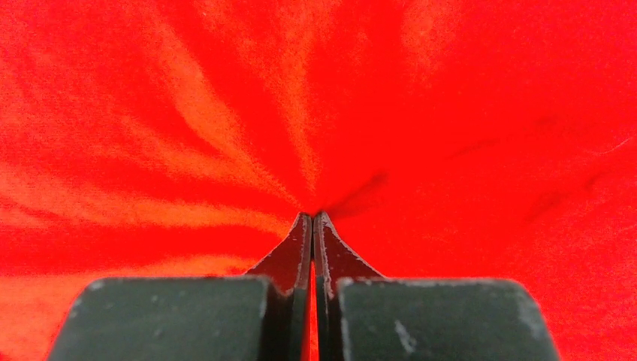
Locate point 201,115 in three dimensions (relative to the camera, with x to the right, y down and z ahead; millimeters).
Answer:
(-55, -32, 155)

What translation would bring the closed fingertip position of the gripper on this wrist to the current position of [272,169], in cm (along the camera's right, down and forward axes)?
(-2.0, -2.3, 0.9)

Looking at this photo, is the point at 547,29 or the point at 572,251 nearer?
the point at 547,29

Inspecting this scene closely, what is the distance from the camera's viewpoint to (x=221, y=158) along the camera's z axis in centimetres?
15.8

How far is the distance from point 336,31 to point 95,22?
11.0 cm

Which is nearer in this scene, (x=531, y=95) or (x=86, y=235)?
(x=531, y=95)

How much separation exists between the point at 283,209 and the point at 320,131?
0.139 ft

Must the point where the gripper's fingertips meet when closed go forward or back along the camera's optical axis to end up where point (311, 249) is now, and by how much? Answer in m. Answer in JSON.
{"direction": "back", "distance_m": 0.039}

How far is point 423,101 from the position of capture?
14.7cm

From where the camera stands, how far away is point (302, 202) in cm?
16.0

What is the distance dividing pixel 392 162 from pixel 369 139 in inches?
0.60

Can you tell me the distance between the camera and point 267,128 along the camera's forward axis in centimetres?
15.5

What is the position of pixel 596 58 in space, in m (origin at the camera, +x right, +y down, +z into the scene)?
(0.112, -0.049, 0.129)

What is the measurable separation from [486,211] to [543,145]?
0.039 m

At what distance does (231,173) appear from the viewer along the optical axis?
0.159 meters

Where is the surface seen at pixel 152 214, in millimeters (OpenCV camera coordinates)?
(-83, 17, 164)

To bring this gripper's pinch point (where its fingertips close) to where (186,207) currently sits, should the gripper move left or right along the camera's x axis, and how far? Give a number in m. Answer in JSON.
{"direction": "left", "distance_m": 0.064}

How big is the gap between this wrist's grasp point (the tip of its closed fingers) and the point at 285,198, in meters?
0.019

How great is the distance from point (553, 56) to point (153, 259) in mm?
207

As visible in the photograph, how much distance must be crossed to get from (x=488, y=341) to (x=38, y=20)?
0.205 meters

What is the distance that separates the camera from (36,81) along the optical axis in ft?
0.504

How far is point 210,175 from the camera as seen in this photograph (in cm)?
15.9

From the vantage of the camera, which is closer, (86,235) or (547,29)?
(547,29)

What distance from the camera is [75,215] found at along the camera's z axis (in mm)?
165

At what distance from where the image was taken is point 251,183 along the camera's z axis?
0.160 metres
